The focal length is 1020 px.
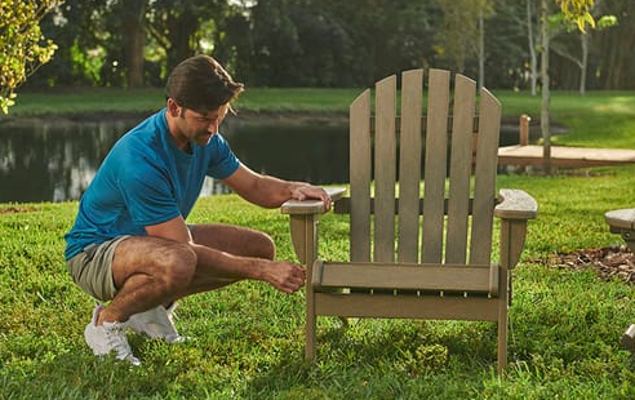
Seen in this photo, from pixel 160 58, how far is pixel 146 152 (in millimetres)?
41767

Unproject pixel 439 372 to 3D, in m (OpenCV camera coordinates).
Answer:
(0.48, 0.68, 4.04)

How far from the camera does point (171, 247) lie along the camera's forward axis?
3948mm

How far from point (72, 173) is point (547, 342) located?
13.5 meters

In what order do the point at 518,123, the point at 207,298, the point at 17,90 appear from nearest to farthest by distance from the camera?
the point at 207,298 → the point at 518,123 → the point at 17,90

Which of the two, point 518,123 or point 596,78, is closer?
point 518,123

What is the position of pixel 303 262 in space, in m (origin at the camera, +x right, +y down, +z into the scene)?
(-0.05, 0.25, 4.11)

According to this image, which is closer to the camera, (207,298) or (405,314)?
(405,314)

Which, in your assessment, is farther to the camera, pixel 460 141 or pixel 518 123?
pixel 518 123

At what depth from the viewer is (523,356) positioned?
424cm

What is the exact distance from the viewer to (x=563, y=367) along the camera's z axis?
4.05m

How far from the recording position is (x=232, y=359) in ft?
13.8

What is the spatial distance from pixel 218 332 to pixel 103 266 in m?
0.77

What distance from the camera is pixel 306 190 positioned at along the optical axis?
14.0ft

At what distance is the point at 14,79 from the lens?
9444 millimetres

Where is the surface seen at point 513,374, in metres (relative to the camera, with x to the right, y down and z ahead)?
(0.75, 0.67, 3.95)

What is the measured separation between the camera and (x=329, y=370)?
4.02 m

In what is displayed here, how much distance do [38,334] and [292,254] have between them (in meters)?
2.45

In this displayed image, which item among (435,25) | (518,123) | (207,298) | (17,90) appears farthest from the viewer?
(435,25)

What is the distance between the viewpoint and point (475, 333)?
15.0 ft

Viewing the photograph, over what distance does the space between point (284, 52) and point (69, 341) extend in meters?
36.0

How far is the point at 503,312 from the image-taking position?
3.97m

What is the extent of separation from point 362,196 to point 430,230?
339 mm
